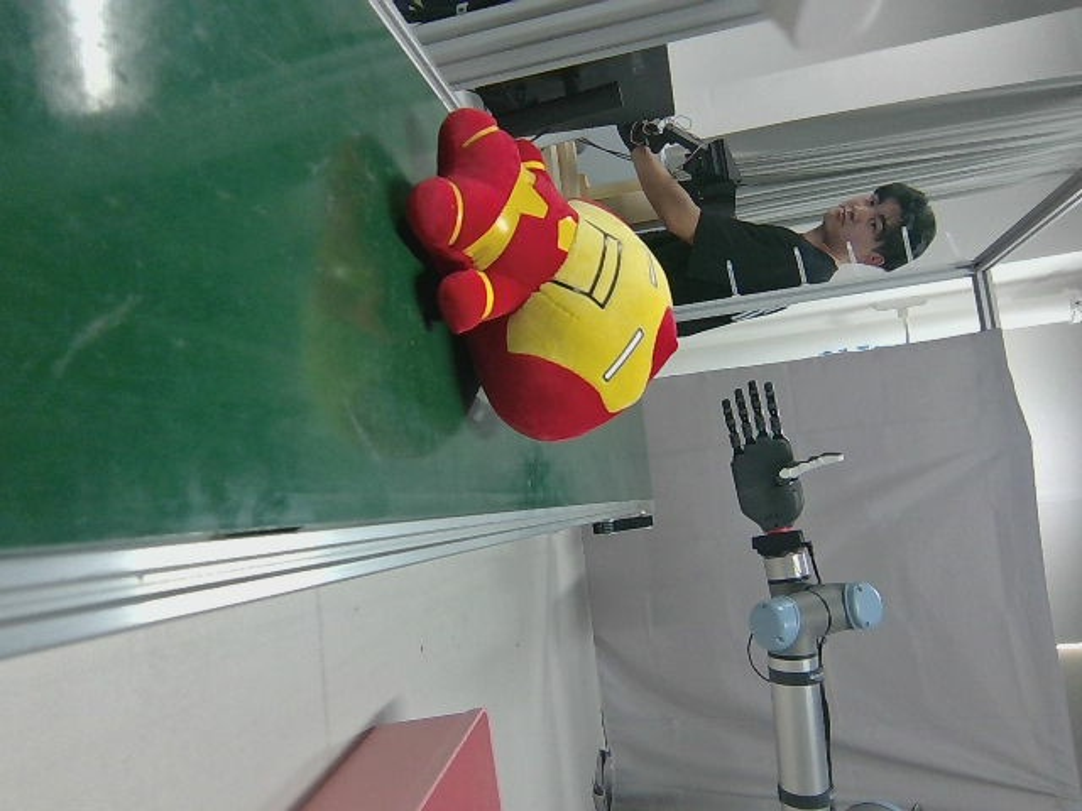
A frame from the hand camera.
camera-to-red toy distance (cm) = 42.5
longest extent of the red toy (cm) = 19.5
